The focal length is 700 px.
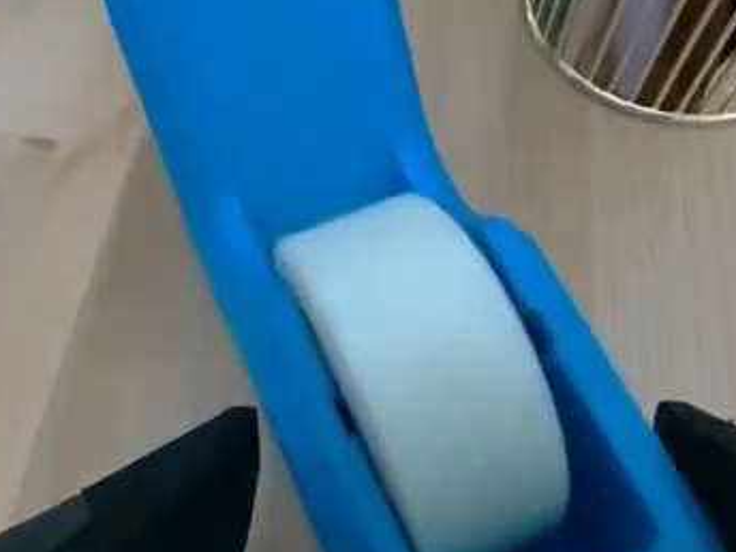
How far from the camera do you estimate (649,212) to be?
0.16 m

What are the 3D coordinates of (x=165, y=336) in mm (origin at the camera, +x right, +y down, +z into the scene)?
(-87, 27, 301)

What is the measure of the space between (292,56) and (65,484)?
0.746ft

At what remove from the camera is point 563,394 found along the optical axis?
0.279ft

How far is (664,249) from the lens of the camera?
154 millimetres

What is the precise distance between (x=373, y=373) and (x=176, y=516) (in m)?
0.03

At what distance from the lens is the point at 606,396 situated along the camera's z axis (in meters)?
0.08

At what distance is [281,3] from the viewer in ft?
0.35

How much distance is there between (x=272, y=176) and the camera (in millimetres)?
111

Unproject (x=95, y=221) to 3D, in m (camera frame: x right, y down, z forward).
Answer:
(-0.127, -0.025, 0.329)

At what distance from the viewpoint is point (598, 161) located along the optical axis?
6.50 inches

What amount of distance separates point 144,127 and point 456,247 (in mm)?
303

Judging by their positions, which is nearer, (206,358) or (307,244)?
(307,244)

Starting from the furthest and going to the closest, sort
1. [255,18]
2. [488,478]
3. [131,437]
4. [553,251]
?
1. [131,437]
2. [553,251]
3. [255,18]
4. [488,478]

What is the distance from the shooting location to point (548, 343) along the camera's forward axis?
87mm

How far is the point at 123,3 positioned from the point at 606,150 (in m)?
0.11

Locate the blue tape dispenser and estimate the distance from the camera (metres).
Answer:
(386,330), 0.081 metres

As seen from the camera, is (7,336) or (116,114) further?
(116,114)
